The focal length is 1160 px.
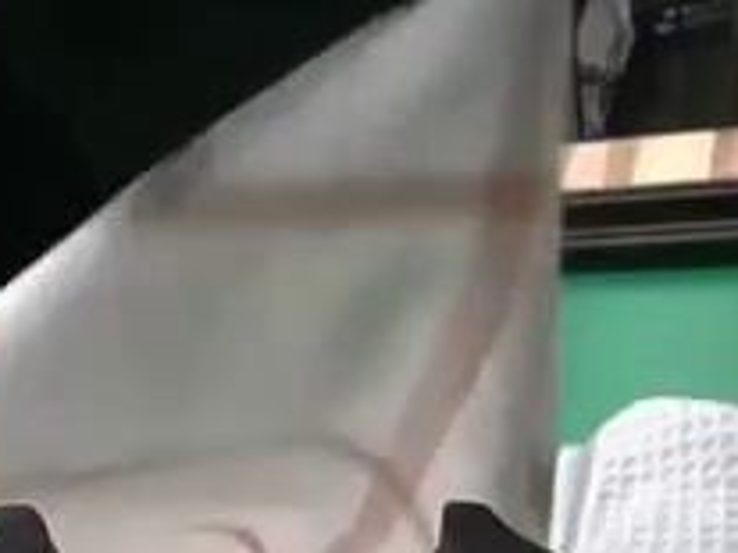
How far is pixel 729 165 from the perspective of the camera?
75.2 cm

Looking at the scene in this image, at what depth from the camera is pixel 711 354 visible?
594 mm

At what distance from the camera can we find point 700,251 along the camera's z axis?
67.6cm

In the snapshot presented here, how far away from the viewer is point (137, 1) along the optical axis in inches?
3.70

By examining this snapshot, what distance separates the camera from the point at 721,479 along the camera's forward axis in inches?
15.24

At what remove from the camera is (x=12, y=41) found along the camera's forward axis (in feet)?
0.289

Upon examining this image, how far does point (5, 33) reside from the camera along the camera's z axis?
0.287 feet

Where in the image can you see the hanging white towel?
(229, 536)
